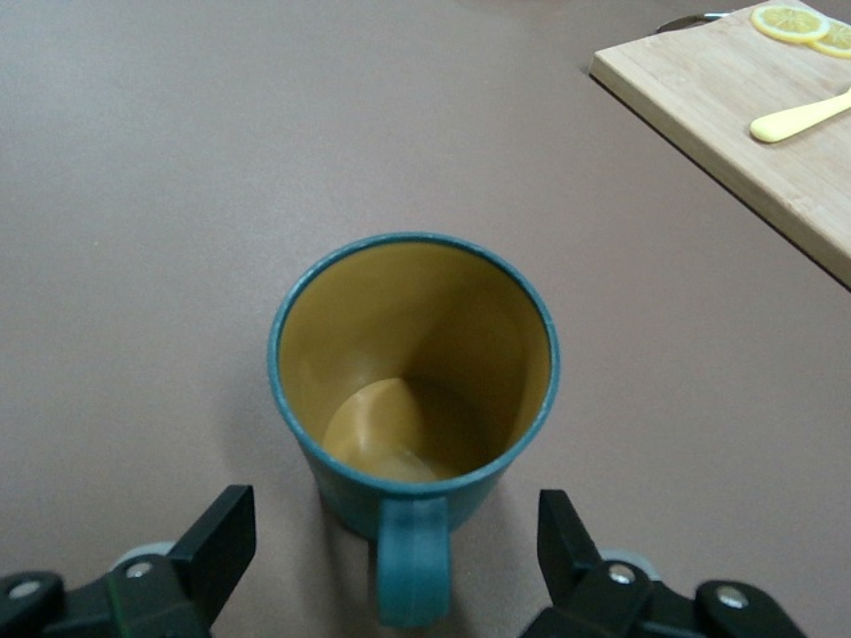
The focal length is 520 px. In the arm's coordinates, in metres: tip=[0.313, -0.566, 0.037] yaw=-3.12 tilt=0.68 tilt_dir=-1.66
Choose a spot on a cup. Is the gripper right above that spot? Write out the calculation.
Cup: pixel (415, 346)
Where the gripper would land: (397, 519)
Offset right in the image: about 0.008 m
Offset up in the image: about 0.077 m
Image right, in the arm's axes = (cos(yaw), sin(yaw)) = (cos(-3.12), sin(-3.12)) = (-1.000, -0.022)
Image up, in the arm's axes = (-sin(yaw), cos(yaw)) = (0.022, -1.000)
Move = offset right * image right + offset up * image up = 0.008 * (-1.000, -0.022) + 0.077 * (0.022, -1.000) = (-0.006, -0.077) m
New position = tip + move = (0.313, -0.566) + (-0.006, -0.077) = (0.307, -0.643) m
Distance to move = sqrt((-0.006)^2 + (-0.077)^2) = 0.077 m
Lined up (within 0.02 m)? 0.077 >= 0.02, so no
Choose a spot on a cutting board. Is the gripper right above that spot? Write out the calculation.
Cutting board: pixel (698, 83)
Where the gripper would land: (397, 519)
Offset right in the image: about 0.217 m
Offset up in the image: about 0.313 m
Image right, in the arm's axes = (cos(yaw), sin(yaw)) = (cos(-3.12), sin(-3.12)) = (-1.000, -0.022)
Image up, in the arm's axes = (-sin(yaw), cos(yaw)) = (0.022, -1.000)
Move = offset right * image right + offset up * image up = 0.217 * (-1.000, -0.022) + 0.313 * (0.022, -1.000) = (-0.210, -0.318) m
New position = tip + move = (0.313, -0.566) + (-0.210, -0.318) = (0.103, -0.884) m
Distance to move = sqrt((-0.210)^2 + (-0.318)^2) = 0.381 m
Lined up (within 0.02 m)? 0.381 >= 0.02, so no
